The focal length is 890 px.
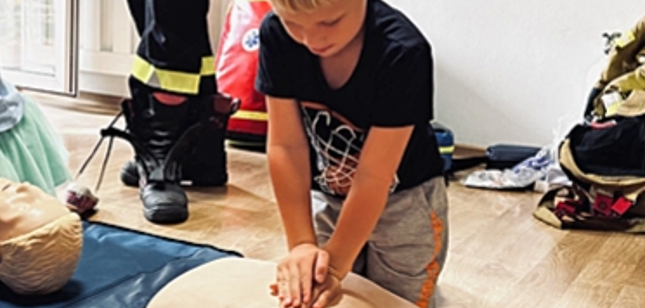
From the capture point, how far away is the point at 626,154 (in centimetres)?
207

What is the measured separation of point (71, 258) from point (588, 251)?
1.04 m

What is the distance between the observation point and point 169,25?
188 cm

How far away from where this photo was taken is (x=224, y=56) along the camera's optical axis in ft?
9.11

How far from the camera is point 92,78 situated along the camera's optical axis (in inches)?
131

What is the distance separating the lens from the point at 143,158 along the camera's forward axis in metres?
1.94

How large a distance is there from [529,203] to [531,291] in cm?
71

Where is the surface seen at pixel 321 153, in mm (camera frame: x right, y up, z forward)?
(-2, 2, 1229)

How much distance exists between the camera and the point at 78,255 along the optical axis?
4.32 ft

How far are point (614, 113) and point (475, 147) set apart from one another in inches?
25.6

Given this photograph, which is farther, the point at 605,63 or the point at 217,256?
the point at 605,63

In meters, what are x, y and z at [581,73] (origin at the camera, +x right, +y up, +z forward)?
(0.73, 0.23, 2.58)

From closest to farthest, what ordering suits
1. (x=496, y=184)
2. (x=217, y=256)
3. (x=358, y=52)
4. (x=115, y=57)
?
1. (x=358, y=52)
2. (x=217, y=256)
3. (x=496, y=184)
4. (x=115, y=57)

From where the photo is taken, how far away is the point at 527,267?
1689 mm

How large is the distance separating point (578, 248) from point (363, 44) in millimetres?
942

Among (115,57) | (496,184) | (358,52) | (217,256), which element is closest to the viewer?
(358,52)

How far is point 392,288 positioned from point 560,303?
38 centimetres

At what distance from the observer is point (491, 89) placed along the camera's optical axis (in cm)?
271

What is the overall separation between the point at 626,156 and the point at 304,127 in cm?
114

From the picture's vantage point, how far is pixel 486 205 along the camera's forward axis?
2180 mm

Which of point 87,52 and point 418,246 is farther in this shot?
point 87,52

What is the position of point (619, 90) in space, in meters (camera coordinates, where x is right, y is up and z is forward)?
(0.74, 0.16, 2.29)

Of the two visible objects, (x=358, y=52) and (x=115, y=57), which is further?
(x=115, y=57)
